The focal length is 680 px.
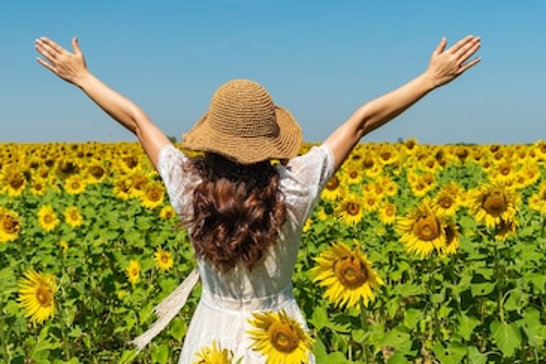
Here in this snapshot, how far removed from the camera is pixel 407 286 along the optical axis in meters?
3.50

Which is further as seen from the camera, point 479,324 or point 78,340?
point 78,340

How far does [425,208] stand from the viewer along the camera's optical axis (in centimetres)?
290

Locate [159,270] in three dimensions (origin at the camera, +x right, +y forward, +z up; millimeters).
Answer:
(-1014, 6066, -787)

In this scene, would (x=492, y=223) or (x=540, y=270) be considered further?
(x=540, y=270)

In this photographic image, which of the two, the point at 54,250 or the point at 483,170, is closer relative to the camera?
the point at 54,250

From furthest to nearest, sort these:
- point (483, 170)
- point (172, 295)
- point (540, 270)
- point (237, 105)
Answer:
point (483, 170)
point (540, 270)
point (172, 295)
point (237, 105)

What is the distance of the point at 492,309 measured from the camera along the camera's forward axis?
512 cm

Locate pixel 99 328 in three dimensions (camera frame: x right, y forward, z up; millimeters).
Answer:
(-1479, 5790, -1249)

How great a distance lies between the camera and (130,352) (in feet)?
12.2

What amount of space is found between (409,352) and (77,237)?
4555 mm

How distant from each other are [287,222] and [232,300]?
0.41 metres

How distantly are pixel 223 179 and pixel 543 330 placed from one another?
5.26 feet

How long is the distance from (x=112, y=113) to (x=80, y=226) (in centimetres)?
390

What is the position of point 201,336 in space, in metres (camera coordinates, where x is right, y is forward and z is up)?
(-0.30, 2.83, -0.64)

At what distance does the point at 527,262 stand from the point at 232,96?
250 centimetres

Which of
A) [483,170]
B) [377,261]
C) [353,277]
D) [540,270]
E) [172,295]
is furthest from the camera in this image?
[483,170]

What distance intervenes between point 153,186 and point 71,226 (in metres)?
0.90

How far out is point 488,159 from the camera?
1066 centimetres

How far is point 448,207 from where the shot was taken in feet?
14.7

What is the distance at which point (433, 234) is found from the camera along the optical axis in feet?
9.54

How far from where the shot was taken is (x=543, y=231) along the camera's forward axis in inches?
178

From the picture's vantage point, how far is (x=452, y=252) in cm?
295
